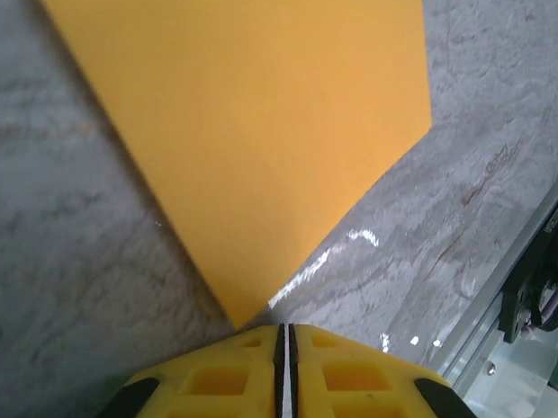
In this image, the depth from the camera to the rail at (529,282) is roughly 11 in.
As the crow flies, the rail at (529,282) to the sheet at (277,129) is 11 in.
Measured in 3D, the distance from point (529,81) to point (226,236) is 8 in.
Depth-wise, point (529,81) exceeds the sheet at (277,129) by 4 in.
